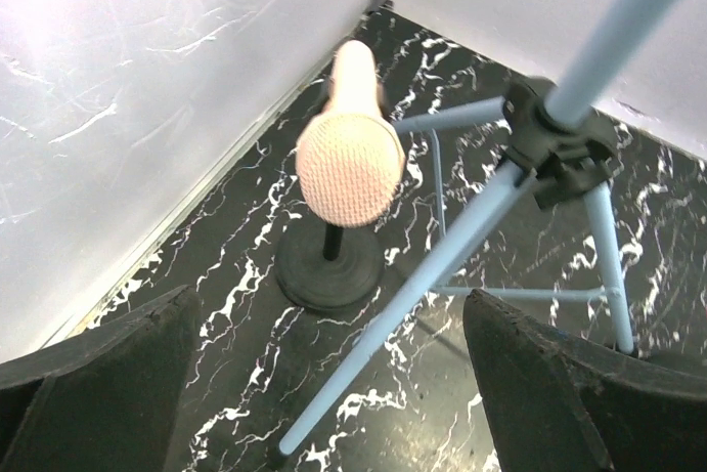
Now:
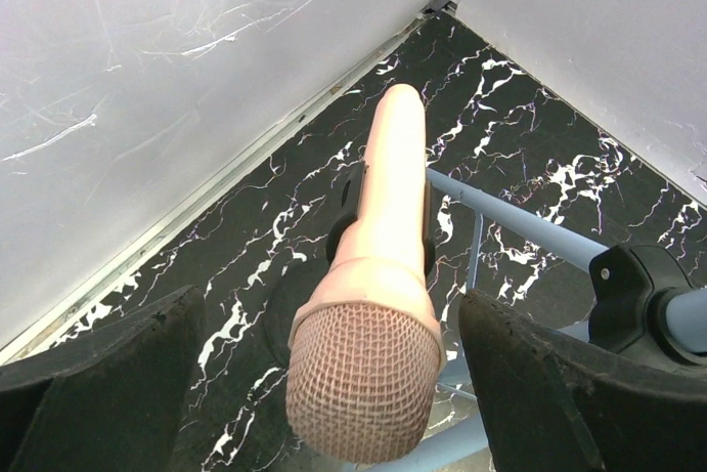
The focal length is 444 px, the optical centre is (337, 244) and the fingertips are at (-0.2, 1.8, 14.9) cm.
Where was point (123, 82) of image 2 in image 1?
[133, 75]
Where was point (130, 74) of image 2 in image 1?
[138, 68]
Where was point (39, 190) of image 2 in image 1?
[76, 173]
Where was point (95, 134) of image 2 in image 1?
[116, 122]
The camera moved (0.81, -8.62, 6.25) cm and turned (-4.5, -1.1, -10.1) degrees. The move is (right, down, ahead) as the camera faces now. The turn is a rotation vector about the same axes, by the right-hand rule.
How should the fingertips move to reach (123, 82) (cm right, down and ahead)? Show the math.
Same point in image 1: (133, 75)
Lens distortion: small
Without the rotation = (133, 75) rotated by (4.5, 1.1, 10.1) degrees = (173, 2)
Parallax in y = 2 − 82 = -80 px
Pixels from centre = 2 − 244 = -242 px
Depth = (focal length × move down − pixels from centre × move ahead) / parallax = (444 × (-8.62) − (-242) × 6.25) / (-80) = (-3827.28 − (-1512.5)) / (-80) = -2314.78 / (-80) = 28.9 cm
Right of the camera ≈ -14.2 cm
Down from the camera ≈ -10.7 cm
From the fingertips = (right, down, depth) − fingertips = (-14.2, -10.7, 28.9) − (-0.2, 1.8, 14.9) = (-14.0, -12.5, 14.0) cm
Between the fingers? no
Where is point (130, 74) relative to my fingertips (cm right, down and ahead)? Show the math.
Same point in image 1: (138, 68)
Lens distortion: small
Without the rotation = (138, 68) rotated by (4.5, 1.1, 10.1) degrees = (179, -5)
Parallax in y = -5 − 74 = -79 px
Pixels from centre = -5 − 244 = -249 px
Depth = (focal length × move down − pixels from centre × move ahead) / parallax = (444 × (-8.62) − (-249) × 6.25) / (-79) = (-3827.28 − (-1556.25)) / (-79) = -2271.03 / (-79) = 28.7 cm
Right of the camera ≈ -13.6 cm
Down from the camera ≈ -11.2 cm
From the fingertips = (right, down, depth) − fingertips = (-13.6, -11.2, 28.7) − (-0.2, 1.8, 14.9) = (-13.4, -13.0, 13.8) cm
Between the fingers? no
